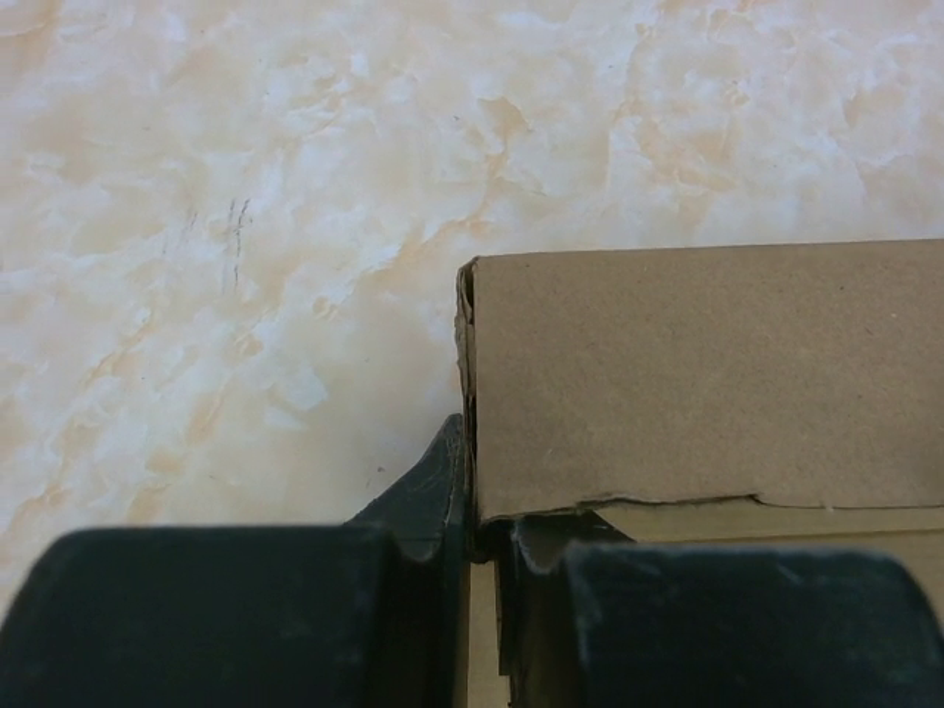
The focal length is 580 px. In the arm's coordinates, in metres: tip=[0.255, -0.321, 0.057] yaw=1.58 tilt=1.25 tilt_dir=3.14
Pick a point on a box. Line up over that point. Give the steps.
Box: at (742, 394)
Going straight down, the gripper lands at: (483, 429)
Error right in the picture ~ 0.044 m
Error up in the picture ~ -0.006 m, after correcting for the viewing angle (in raw pixels, the point is above the landing spot)
Picture right, in the arm's axes = (cos(yaw), sin(yaw)) = (cos(1.58), sin(1.58)) = (-0.009, 1.000)
Picture up, in the arm's axes = (-sin(yaw), cos(yaw)) = (-1.000, -0.009)
Move = error right * picture right + error up * picture up = 0.044 * (-0.009, 1.000) + (-0.006) * (-1.000, -0.009) = (0.006, 0.044) m
Goal = tip + move = (0.255, -0.321) + (0.006, 0.044) = (0.261, -0.277) m
Distance to move = sqrt(0.006**2 + 0.044**2) = 0.044 m
Lined up before moving (within 0.02 m)? 0.044 >= 0.02, so no
